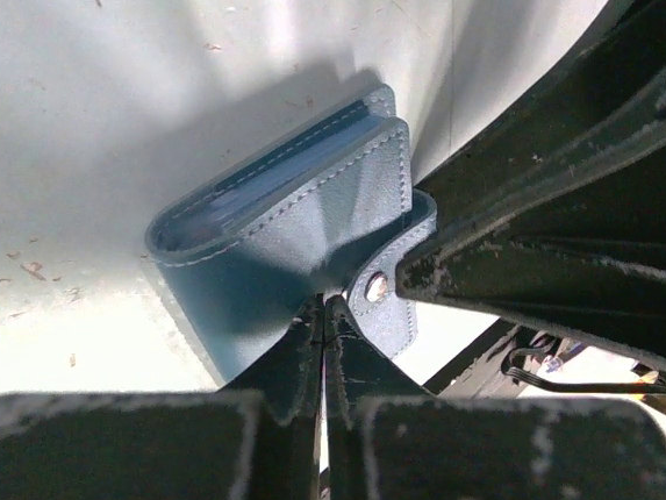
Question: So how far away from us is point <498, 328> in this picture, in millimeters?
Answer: About 311 mm

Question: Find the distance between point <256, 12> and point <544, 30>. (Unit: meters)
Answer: About 0.122 m

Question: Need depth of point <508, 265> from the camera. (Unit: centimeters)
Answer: About 13.2 cm

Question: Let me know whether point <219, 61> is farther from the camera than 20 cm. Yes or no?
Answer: No

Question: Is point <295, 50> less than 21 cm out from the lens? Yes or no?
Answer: Yes

